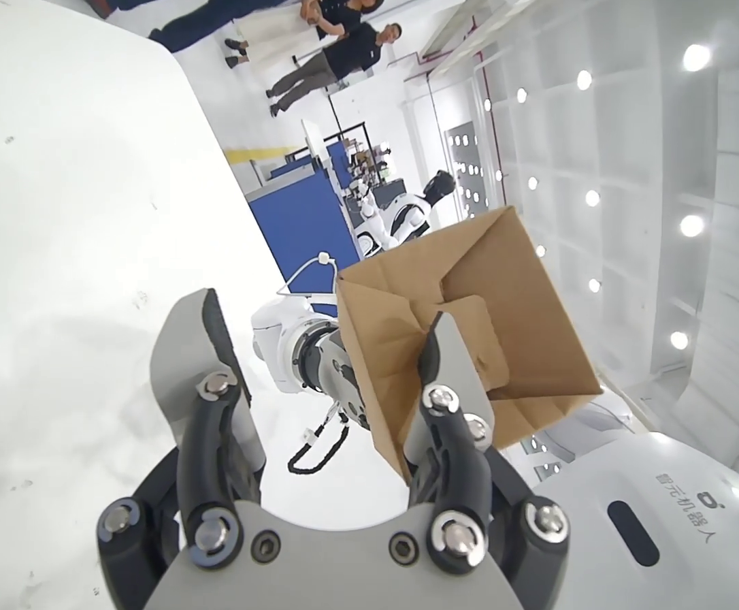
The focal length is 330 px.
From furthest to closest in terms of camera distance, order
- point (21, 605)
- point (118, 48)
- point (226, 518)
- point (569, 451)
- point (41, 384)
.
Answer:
point (569, 451) → point (118, 48) → point (41, 384) → point (21, 605) → point (226, 518)

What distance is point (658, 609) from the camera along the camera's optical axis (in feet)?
0.873

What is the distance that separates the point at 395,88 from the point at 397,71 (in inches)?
10.77

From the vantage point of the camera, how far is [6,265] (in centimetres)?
19.3

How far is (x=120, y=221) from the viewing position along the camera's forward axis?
12.26 inches

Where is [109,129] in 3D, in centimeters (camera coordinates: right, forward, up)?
(-29.1, 33.1, 20.0)

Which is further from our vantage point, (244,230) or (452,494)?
(244,230)

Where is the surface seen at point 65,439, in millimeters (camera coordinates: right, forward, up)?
(-218, 198, -96)

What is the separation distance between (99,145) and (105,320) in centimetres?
19.6

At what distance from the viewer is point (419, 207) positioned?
7.983ft

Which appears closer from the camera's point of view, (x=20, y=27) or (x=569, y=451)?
(x=20, y=27)

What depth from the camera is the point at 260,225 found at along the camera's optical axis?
1171 mm

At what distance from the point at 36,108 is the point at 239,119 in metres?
3.042

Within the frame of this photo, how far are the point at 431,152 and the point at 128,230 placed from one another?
275.62 inches

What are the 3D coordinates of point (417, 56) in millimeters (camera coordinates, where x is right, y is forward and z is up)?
(863, 5987, 4468)

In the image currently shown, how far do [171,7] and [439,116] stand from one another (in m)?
5.214

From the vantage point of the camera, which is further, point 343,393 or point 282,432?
point 282,432

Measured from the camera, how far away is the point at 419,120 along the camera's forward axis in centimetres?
633.5

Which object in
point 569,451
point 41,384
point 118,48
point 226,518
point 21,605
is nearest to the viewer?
point 226,518

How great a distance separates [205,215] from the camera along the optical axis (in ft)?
1.580

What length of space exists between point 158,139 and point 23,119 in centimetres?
19.7

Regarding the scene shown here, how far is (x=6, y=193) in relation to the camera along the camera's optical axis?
0.205 m

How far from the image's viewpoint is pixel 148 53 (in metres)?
0.447
